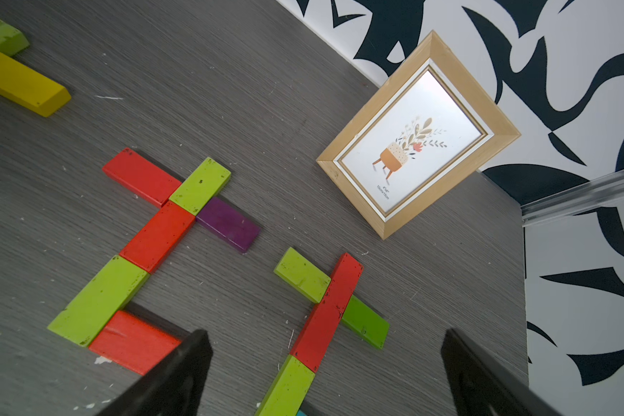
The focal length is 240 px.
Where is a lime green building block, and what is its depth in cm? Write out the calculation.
Pixel: (294, 269)
Opposite edges: (281, 258), (324, 292)
Size in the image = √((324 - 281)² + (292 - 258)²) = 55 px
Real size ≈ 5.9 cm
Depth = focal length · real size / size in the image = 240 · 5.9 / 55 = 25.7 cm
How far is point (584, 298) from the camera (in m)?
0.411
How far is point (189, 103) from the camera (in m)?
0.301
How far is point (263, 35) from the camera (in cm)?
40.1
